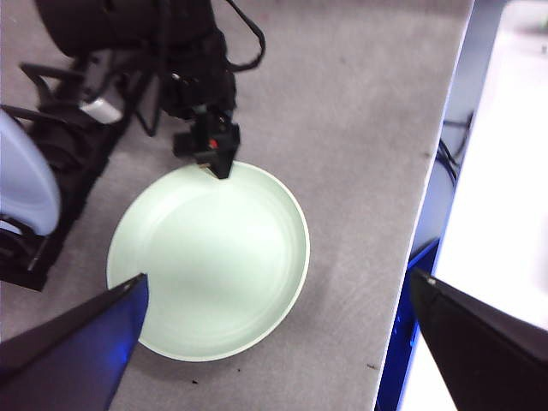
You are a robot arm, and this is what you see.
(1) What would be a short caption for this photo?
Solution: Plate on a grey table
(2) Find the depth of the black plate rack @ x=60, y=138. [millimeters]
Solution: 447 millimeters, roughly.
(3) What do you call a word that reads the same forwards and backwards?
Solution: A palindrome
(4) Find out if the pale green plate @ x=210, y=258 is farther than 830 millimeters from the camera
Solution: no
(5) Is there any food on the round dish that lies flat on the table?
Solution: No, it's empty
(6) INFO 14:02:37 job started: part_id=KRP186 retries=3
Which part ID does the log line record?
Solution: The log line records part ID KRP186.
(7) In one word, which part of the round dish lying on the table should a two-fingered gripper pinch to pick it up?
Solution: Rim
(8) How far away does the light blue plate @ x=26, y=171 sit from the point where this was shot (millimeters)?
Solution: 347 millimeters from the camera.
